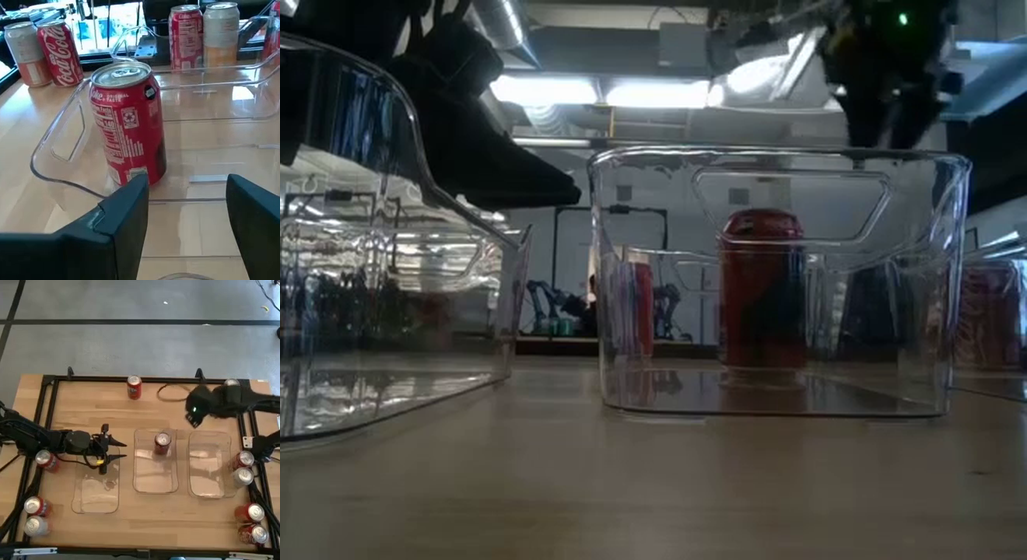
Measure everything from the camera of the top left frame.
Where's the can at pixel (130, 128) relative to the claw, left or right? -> Left.
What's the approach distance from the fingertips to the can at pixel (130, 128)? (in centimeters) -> About 12 cm.
